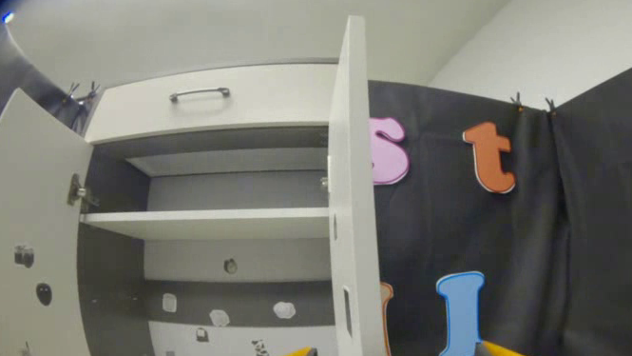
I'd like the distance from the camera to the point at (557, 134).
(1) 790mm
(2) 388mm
1
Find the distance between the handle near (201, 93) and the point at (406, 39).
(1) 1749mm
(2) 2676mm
1
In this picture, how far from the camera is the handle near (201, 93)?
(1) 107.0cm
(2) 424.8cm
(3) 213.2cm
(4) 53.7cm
4
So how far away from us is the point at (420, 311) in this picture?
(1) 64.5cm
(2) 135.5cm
1
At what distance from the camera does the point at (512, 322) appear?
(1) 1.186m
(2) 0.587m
2
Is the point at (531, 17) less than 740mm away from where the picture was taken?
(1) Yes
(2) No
2
